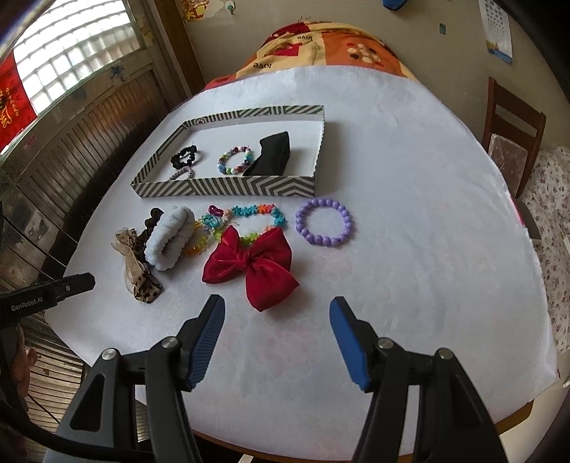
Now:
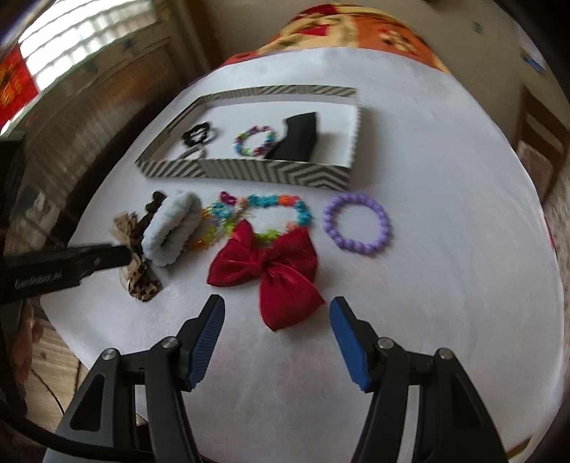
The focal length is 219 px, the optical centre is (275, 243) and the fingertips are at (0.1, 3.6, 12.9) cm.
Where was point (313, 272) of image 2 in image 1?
[289, 263]
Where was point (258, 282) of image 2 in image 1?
[244, 275]
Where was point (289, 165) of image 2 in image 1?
[265, 179]
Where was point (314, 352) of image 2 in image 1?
[295, 328]
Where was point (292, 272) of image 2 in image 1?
[271, 264]
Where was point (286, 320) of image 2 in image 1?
[268, 303]
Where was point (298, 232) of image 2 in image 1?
[273, 231]
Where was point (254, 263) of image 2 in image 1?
[240, 260]
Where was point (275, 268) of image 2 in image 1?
[257, 262]
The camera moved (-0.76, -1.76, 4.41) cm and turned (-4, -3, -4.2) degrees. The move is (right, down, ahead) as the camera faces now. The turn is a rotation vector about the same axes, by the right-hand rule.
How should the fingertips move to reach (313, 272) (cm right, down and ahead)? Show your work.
Same point in image 1: (289, 263)
Lens distortion: small
Without the rotation = (289, 263) rotated by (4, 3, 4.2) degrees = (300, 249)
Shift in y = 249 - 272 = -23 px
Pixels from centre = 249 - 243 = 6 px
Depth = (focal length · move down - pixels from centre · move ahead) / shift = (219 · (-1.76) - 6 · 4.41) / (-23) = (-385.44 - 26.46) / (-23) = -411.9 / (-23) = 17.9 cm
Right of the camera ≈ 3.2 cm
Down from the camera ≈ 2.5 cm
Offset = (right, down, depth) - fingertips = (3.2, 2.5, 17.9) - (0.1, 3.6, 12.9) = (3.1, -1.1, 5.0) cm
Is that point where the fingertips would close? no
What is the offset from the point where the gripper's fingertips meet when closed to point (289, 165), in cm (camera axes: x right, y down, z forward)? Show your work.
Same point in image 1: (265, 179)
Lens distortion: small
Without the rotation = (265, 179) rotated by (4, 3, 4.2) degrees = (282, 162)
Shift in x = 282 - 289 = -7 px, too small to triangulate
Depth ≈ 21.1 cm
Right of the camera ≈ 1.4 cm
Down from the camera ≈ -7.9 cm
Offset = (right, down, depth) - fingertips = (1.4, -7.9, 21.1) - (0.1, 3.6, 12.9) = (1.3, -11.5, 8.2) cm
Is that point where the fingertips would close? no
